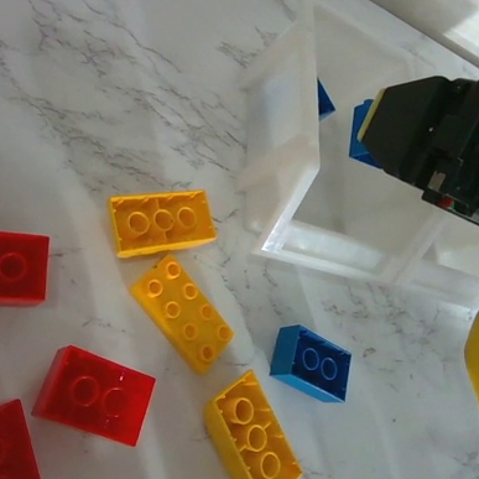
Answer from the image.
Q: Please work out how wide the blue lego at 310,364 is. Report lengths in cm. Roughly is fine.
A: Close to 3 cm.
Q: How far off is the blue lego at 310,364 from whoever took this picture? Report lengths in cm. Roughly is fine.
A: Depth: 30 cm.
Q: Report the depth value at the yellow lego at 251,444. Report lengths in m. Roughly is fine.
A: 0.26 m from the camera.
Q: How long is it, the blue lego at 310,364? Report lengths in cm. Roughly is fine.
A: I make the blue lego at 310,364 about 5 cm.
